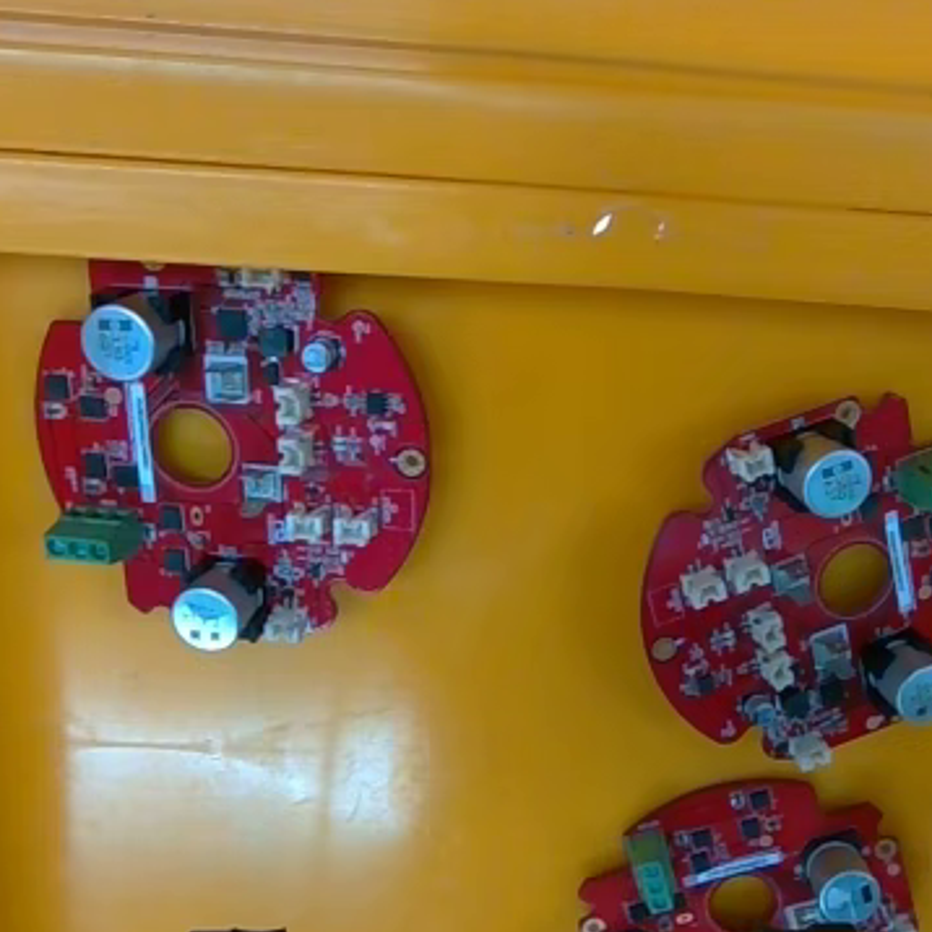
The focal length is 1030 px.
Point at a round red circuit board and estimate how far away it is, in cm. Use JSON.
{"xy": [722, 610], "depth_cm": 24.3}
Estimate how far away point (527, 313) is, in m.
0.228
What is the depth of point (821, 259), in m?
0.163
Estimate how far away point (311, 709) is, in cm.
26.4
